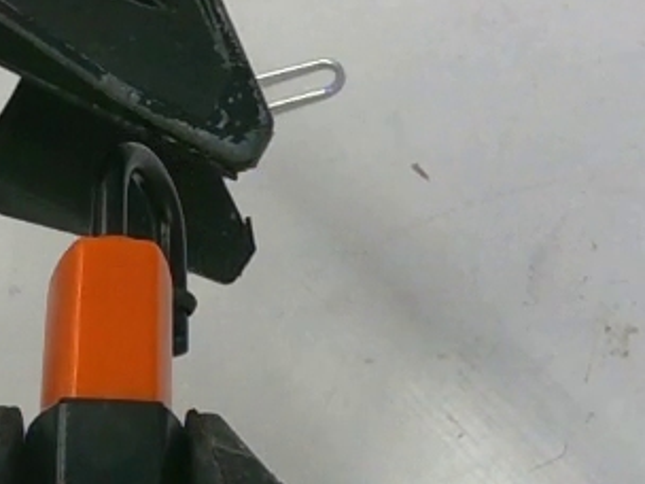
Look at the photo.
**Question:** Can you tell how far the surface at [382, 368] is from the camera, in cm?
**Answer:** Maybe 45.0 centimetres.

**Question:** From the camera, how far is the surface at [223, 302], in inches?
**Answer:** Around 19.0 inches.

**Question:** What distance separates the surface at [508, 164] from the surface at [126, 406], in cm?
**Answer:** It comes to 38.6 centimetres.

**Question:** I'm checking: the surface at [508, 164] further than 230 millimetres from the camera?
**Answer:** Yes.

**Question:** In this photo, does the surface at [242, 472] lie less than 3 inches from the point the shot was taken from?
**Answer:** No.

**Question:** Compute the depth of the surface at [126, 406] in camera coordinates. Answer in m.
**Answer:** It's 0.123 metres away.

